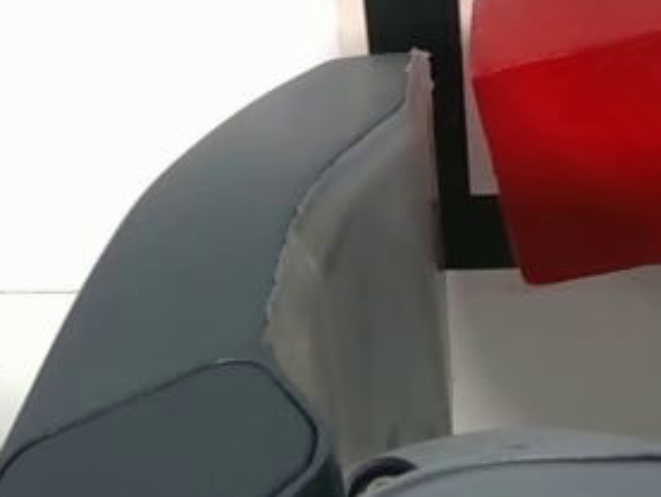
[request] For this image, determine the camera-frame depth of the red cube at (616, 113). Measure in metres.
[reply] around 0.135 m
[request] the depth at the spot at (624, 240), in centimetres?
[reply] around 14.6 cm
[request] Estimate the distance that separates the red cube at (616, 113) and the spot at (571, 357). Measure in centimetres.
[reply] around 8.7 cm
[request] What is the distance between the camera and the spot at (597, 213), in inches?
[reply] around 5.7 in
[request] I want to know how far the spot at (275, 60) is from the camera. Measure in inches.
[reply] around 7.2 in
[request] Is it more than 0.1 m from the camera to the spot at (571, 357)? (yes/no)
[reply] yes
